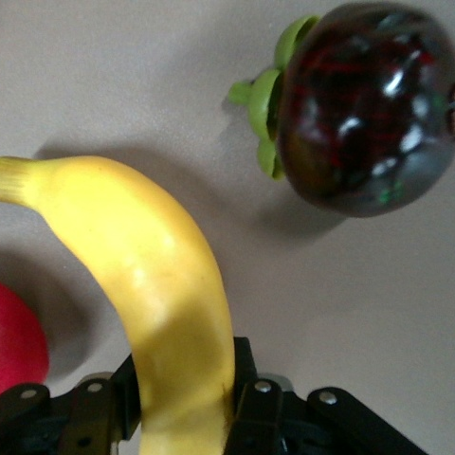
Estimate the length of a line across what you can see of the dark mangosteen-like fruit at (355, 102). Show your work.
Actual size ≈ 5.9 cm
Edges: (317, 19), (403, 205)
Size in pixels = √((403 − 317)² + (205 − 19)²) = 205 px
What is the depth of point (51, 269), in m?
0.174
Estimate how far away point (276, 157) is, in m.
0.128
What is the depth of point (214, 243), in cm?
16.2
